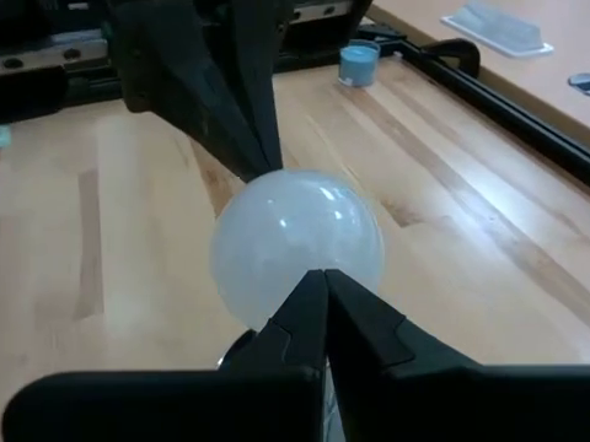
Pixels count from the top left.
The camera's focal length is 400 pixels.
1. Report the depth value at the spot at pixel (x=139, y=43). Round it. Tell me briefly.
It's roughly 0.15 meters from the lens.
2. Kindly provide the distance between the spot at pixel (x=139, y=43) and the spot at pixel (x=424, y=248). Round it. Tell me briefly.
Just about 0.25 meters.
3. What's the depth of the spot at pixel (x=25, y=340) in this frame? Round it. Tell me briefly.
Roughly 0.25 meters from the viewpoint.
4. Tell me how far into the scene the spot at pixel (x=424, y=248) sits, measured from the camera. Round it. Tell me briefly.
0.31 meters.
